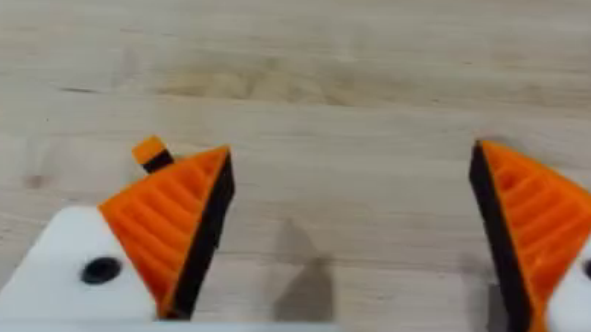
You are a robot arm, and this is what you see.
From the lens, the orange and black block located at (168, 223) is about 14.1 cm away.
